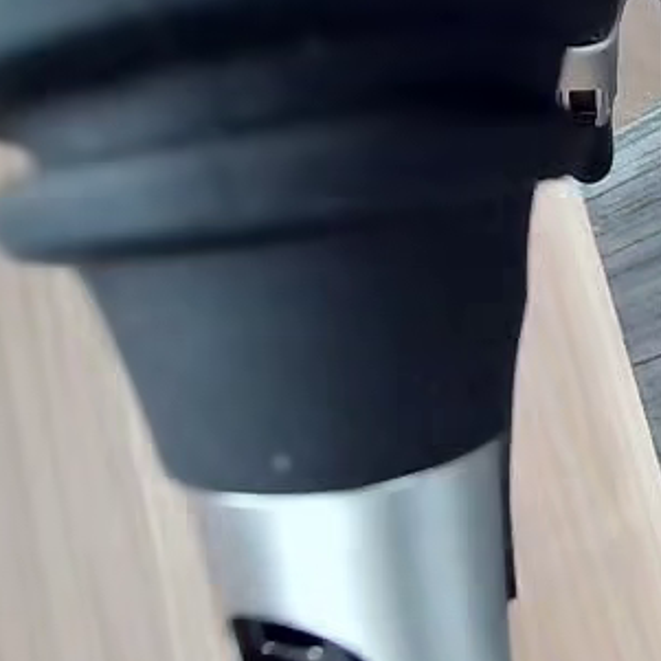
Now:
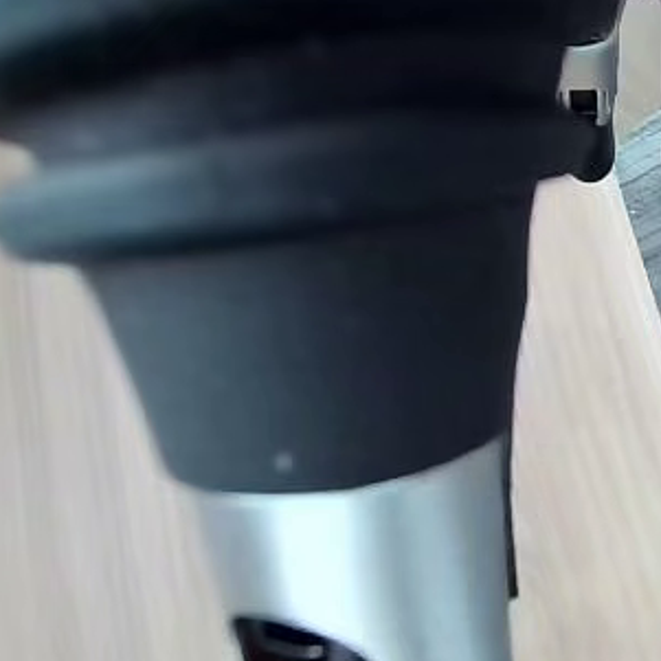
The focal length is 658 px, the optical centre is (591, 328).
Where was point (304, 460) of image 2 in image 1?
on the gripper
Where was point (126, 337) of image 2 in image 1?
on the gripper
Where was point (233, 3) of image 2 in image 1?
on the gripper
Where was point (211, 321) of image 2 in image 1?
on the gripper
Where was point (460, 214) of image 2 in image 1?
on the gripper
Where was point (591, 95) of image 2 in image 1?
on the gripper
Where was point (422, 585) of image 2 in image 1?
on the gripper
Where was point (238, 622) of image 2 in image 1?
on the gripper
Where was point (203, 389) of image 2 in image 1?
on the gripper
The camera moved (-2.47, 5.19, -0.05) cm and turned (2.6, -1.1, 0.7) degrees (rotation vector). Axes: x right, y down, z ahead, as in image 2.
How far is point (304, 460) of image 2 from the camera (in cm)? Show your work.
Same point in image 1: it moves with the camera, so can't triangulate
Depth ≈ 5.0 cm
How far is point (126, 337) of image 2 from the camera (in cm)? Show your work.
Same point in image 1: it moves with the camera, so can't triangulate
Depth ≈ 5.3 cm
